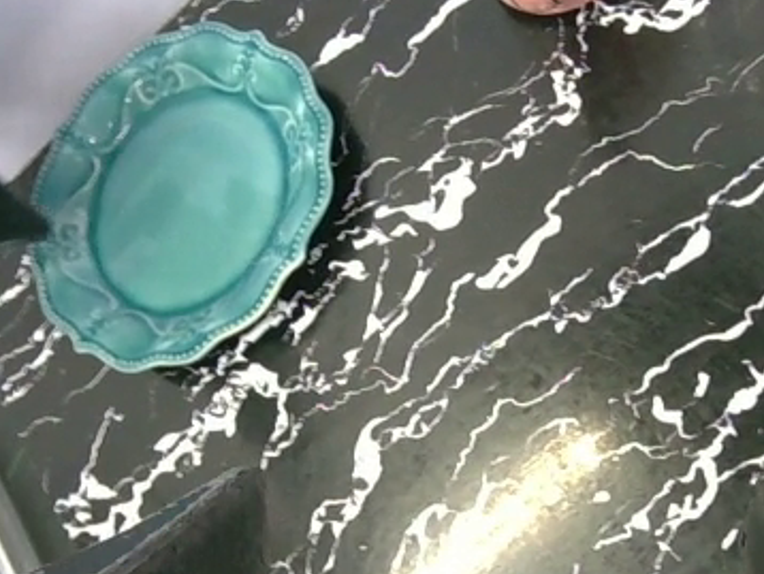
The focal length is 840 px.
Would the teal plate at (184, 184) be right of centre in a horizontally flipped copy of this image? yes
If the teal plate at (184, 184) were knocked straight sideways toward the closer of the photo's left and right edges, which edge would it head for, left or right? left
